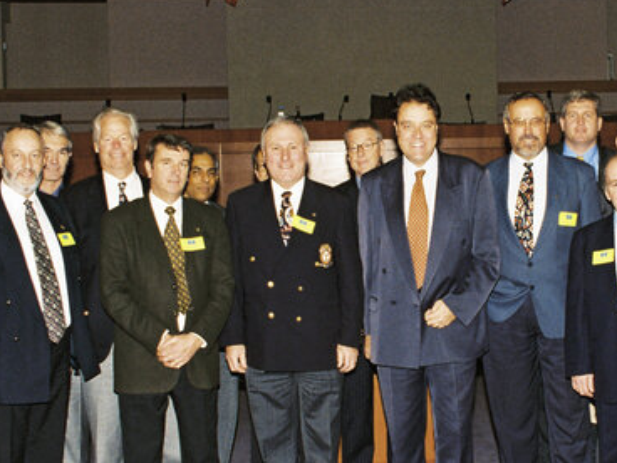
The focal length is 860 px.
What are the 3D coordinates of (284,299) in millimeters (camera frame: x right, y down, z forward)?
(-86, 254, 3255)

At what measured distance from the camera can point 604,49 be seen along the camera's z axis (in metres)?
10.3

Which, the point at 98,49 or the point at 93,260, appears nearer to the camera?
the point at 93,260

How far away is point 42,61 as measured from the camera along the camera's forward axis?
1212 cm

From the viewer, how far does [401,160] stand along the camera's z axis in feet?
11.2

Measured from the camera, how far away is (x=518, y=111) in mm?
3405

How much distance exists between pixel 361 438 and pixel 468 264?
1093 mm

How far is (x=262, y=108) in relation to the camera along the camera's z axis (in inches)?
394

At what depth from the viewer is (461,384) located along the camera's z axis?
10.7 feet

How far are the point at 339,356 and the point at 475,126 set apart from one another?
321 cm

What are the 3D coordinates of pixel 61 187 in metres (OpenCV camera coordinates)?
(-1.11, -0.20, 4.10)

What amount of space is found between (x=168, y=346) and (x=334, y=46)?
7306 mm

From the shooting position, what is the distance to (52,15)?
1211 centimetres

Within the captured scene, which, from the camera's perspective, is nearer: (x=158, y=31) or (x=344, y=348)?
(x=344, y=348)

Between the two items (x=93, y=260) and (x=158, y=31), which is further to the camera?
(x=158, y=31)

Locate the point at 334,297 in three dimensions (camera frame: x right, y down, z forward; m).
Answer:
(0.10, 0.25, 3.31)

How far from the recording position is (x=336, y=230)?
3328 mm

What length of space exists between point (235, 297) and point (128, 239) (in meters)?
0.45

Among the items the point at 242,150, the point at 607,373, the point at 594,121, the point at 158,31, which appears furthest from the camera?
the point at 158,31

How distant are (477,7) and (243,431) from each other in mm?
6433

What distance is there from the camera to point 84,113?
36.6 feet

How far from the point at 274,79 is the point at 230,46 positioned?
0.62m

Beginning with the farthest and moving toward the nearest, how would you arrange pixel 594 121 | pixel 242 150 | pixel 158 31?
pixel 158 31, pixel 242 150, pixel 594 121
